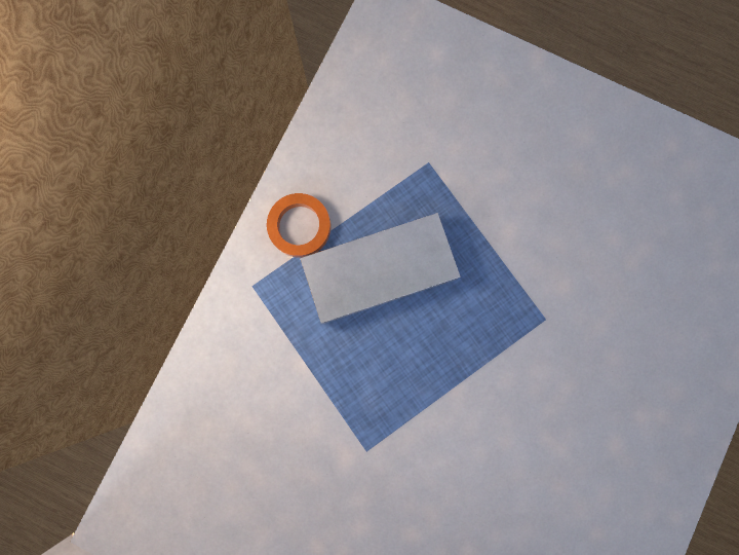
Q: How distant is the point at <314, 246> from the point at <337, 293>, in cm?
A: 10
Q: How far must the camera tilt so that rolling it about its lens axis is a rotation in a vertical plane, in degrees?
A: 84
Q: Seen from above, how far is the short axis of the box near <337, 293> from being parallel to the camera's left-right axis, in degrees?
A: 71
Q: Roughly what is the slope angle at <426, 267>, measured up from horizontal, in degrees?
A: 0
